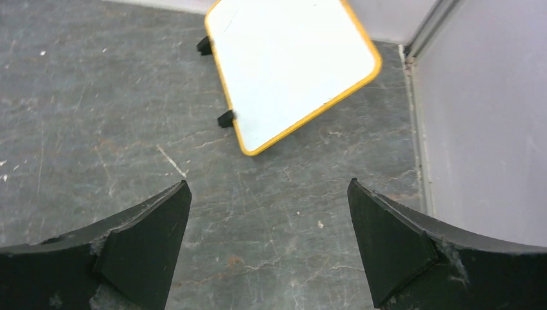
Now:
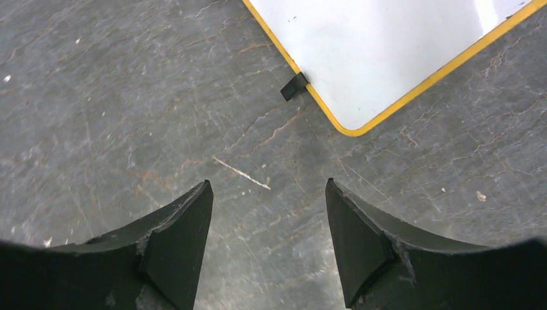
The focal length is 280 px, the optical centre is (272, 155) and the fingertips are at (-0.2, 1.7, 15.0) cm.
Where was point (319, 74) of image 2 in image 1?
[242, 115]
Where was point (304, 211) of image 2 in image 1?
[202, 198]
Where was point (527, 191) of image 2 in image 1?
[349, 229]
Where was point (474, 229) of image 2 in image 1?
[309, 244]
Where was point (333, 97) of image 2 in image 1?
[244, 130]
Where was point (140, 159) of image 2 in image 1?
[106, 130]
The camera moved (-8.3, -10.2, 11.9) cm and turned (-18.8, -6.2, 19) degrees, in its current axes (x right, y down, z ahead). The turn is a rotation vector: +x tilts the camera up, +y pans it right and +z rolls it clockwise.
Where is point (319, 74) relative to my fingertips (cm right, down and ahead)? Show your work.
Same point in image 1: (242, 115)
Lens distortion: small
Without the rotation = (242, 115) rotated by (18.8, 6.2, -19) degrees = (242, 24)
Shift in x = 242 − 319 = -77 px
Pixels from centre = 242 − 272 = -30 px
Depth = (focal length × move right − pixels from centre × move ahead) / shift = (280 × (-8.3) − (-30) × 11.9) / (-77) = (-2324 − (-357)) / (-77) = -1967 / (-77) = 25.5 cm
Right of the camera = (x − centre x) × depth / focal length = (319 − 272) × 25.5 / 280 = 4.3 cm
Down from the camera = (y − centre y) × depth / focal length = (74 − 155) × 25.5 / 280 = -7.4 cm
Offset = (right, down, depth) − fingertips = (4.3, -7.4, 25.5) − (-0.2, 1.7, 15.0) = (4.5, -9.1, 10.5) cm
Would the fingertips close on that exact spot? no
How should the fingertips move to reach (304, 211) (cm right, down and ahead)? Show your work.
Same point in image 1: (202, 198)
Lens distortion: small
Without the rotation = (202, 198) rotated by (18.8, 6.2, -19) degrees = (236, 122)
Shift in y = 122 − 211 = -89 px
Pixels from centre = 122 − 155 = -33 px
Depth = (focal length × move down − pixels from centre × move ahead) / shift = (280 × (-10.2) − (-33) × 11.9) / (-89) = (-2856 − (-392.7)) / (-89) = -2463.3 / (-89) = 27.7 cm
Right of the camera = (x − centre x) × depth / focal length = (304 − 272) × 27.7 / 280 = 3.2 cm
Down from the camera = (y − centre y) × depth / focal length = (211 − 155) × 27.7 / 280 = 5.5 cm
Offset = (right, down, depth) − fingertips = (3.2, 5.5, 27.7) − (-0.2, 1.7, 15.0) = (3.4, 3.8, 12.7) cm
Would the fingertips close on that exact spot? no
